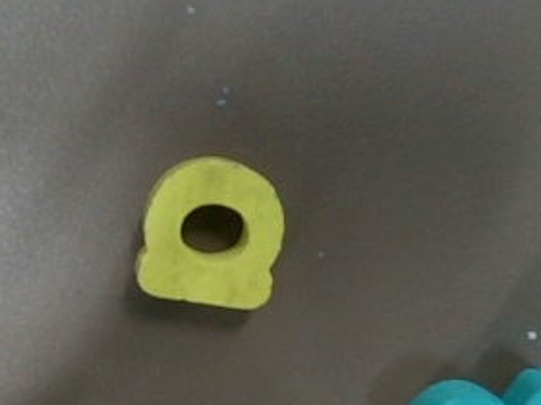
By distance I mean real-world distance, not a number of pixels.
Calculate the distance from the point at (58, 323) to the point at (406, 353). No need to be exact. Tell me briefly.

approx 3 in

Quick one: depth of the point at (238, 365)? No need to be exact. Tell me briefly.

The point at (238, 365) sits about 6 in away.

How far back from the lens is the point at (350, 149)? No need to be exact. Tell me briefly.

Around 6 in.

